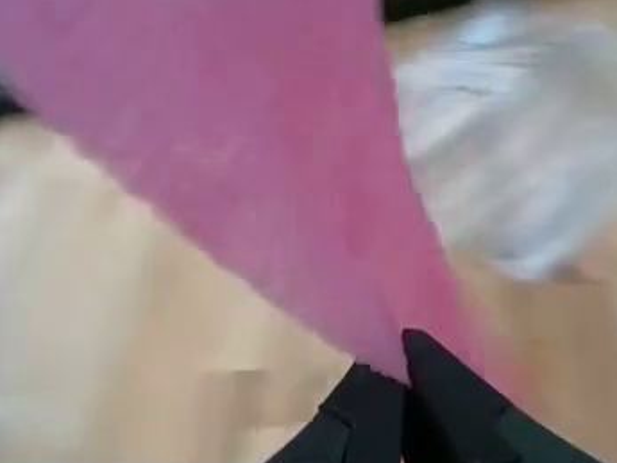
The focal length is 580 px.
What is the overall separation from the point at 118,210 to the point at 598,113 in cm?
32.3

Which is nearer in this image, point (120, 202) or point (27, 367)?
point (27, 367)

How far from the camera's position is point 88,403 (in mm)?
308

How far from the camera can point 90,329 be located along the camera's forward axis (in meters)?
0.347

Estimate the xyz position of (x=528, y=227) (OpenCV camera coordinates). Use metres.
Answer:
(0.113, -0.002, 0.291)

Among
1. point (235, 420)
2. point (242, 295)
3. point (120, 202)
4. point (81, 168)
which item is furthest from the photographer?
point (81, 168)

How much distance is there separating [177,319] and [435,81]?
23.7 cm

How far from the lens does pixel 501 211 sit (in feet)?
0.998

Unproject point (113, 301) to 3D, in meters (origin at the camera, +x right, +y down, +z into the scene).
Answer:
(-0.118, 0.043, 0.358)

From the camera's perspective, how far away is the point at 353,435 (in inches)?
2.54

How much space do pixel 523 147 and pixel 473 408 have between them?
290 millimetres

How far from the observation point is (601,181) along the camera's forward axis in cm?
29.6

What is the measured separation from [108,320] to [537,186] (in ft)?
0.841

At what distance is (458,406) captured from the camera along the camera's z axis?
72 mm

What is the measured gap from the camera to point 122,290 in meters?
0.362

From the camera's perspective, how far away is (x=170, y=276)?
1.169ft

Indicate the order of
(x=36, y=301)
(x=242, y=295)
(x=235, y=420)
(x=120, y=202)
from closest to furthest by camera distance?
(x=235, y=420) < (x=242, y=295) < (x=36, y=301) < (x=120, y=202)

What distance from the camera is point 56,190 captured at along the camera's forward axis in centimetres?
47.2

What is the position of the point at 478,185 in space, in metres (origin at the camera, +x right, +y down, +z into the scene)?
(0.096, -0.026, 0.324)

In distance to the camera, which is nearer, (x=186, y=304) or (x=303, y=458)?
(x=303, y=458)

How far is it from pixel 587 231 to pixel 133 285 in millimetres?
261

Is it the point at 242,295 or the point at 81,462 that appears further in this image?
the point at 242,295

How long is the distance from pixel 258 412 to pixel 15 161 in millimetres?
381
